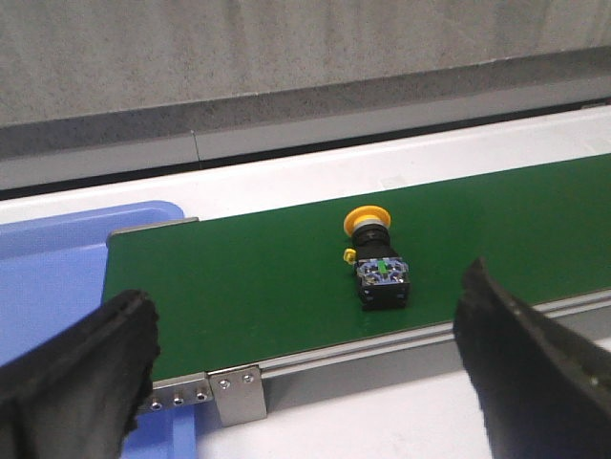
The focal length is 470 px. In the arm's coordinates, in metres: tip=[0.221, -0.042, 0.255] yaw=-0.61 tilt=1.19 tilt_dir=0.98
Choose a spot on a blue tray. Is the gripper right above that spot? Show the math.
Blue tray: at (53, 255)
Spot straight below the gripper: below the picture
Gap right in the picture: about -0.252 m
Gap up in the picture: about 0.253 m
Picture right, in the arm's axes = (cos(yaw), sin(yaw)) = (cos(-0.61), sin(-0.61)) = (0.820, -0.573)
Picture up, in the arm's axes = (-sin(yaw), cos(yaw)) = (0.573, 0.820)
Move = gap right * picture right + gap up * picture up = -0.252 * (0.820, -0.573) + 0.253 * (0.573, 0.820) = (-0.062, 0.352) m
Target = tip + move = (0.221, -0.042) + (-0.062, 0.352) = (0.159, 0.310) m
Length of the move = sqrt((-0.062)^2 + 0.352^2) = 0.357 m
Lined up (within 0.02 m)? 0.357 >= 0.02, so no
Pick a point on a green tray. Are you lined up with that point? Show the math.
Green tray: at (253, 287)
Spot straight below the gripper: below the picture
Gap right in the picture: about -0.042 m
Gap up in the picture: about 0.162 m
Picture right, in the arm's axes = (cos(yaw), sin(yaw)) = (cos(-0.61), sin(-0.61)) = (0.820, -0.573)
Picture up, in the arm's axes = (-sin(yaw), cos(yaw)) = (0.573, 0.820)
Move = gap right * picture right + gap up * picture up = -0.042 * (0.820, -0.573) + 0.162 * (0.573, 0.820) = (0.058, 0.157) m
Target = tip + move = (0.221, -0.042) + (0.058, 0.157) = (0.279, 0.115) m
Length of the move = sqrt(0.058^2 + 0.157^2) = 0.167 m
Lined up (within 0.02 m)? 0.167 >= 0.02, so no
